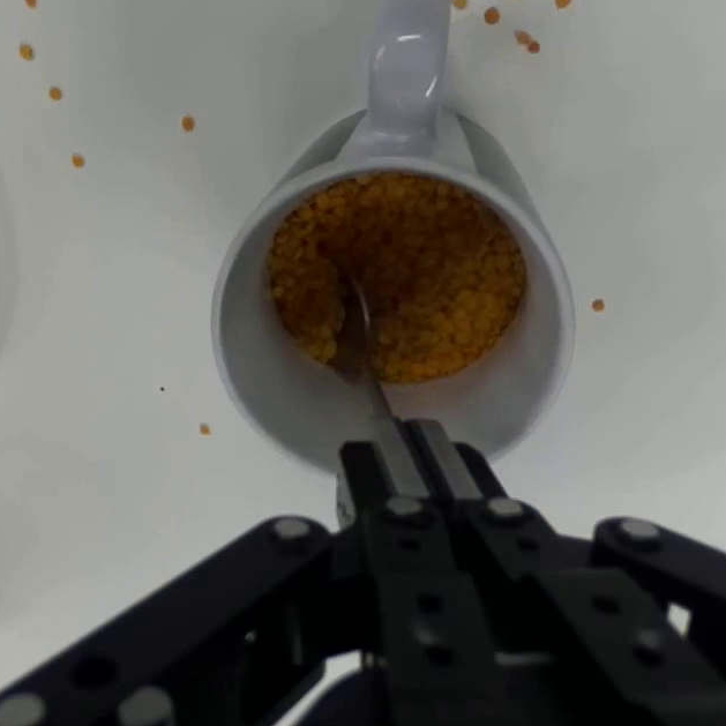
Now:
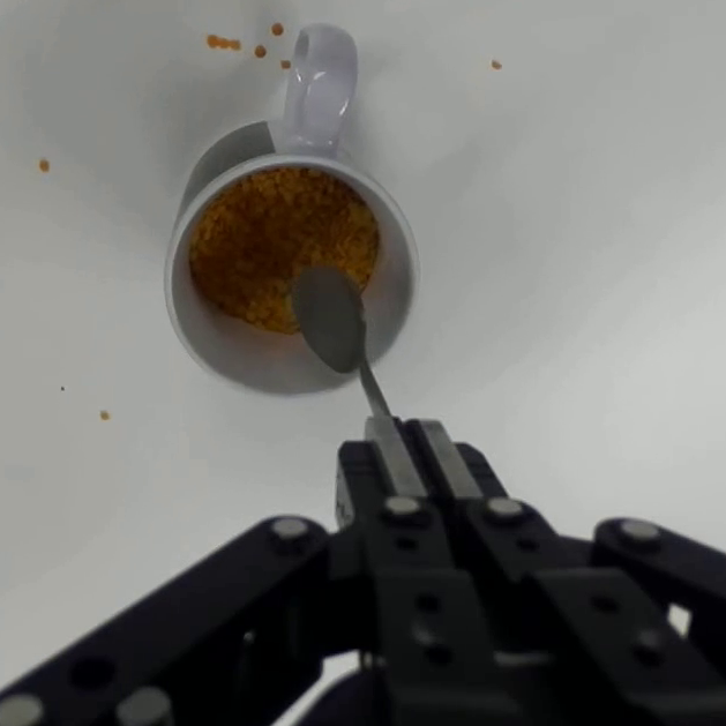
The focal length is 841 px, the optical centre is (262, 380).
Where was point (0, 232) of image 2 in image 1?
[121, 194]
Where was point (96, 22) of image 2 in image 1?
out of view
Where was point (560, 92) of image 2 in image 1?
out of view
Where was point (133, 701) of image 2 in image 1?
on the gripper
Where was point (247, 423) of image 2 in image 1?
hidden
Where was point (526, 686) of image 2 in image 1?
on the gripper
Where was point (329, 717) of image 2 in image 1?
on the gripper
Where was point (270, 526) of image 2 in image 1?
on the gripper
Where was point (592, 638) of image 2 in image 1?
on the gripper
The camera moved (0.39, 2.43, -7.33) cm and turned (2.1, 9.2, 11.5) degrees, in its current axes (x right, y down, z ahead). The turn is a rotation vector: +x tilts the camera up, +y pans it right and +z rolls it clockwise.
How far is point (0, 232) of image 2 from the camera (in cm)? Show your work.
Same point in image 1: (121, 194)
Lens distortion: small
With the camera's turn undone = (121, 194) rotated by (-2.1, -9.2, -11.5) degrees = (-54, 265)
Shift in x = -54 - 0 = -54 px
Pixels from centre = -54 - 262 = -316 px
Depth = (focal length · move right - pixels from centre · move ahead) / shift = (841 · 0.39 - (-316) · (-7.33)) / (-54) = (327.99 - 2316.28) / (-54) = -1988.29 / (-54) = 36.8 cm
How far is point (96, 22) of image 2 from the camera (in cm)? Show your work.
Same point in image 1: out of view, so can't triangulate
Estimated depth ≈ 33.4 cm
